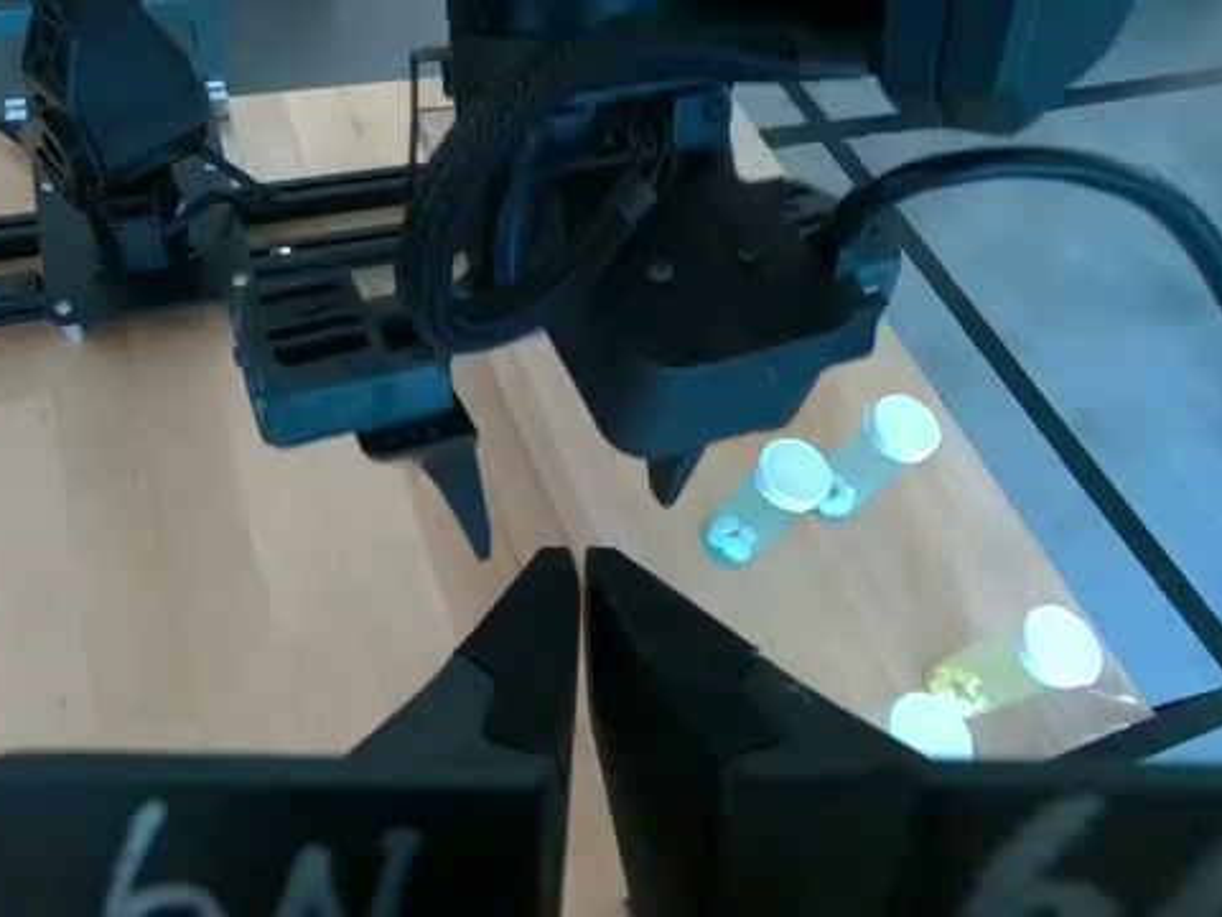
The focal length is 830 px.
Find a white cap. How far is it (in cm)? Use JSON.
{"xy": [1062, 653], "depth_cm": 27.5}
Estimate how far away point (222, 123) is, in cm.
64.0
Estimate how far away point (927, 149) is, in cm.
216.3
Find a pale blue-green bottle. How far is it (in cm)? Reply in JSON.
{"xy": [780, 495], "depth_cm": 30.0}
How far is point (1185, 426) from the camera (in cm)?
176.1
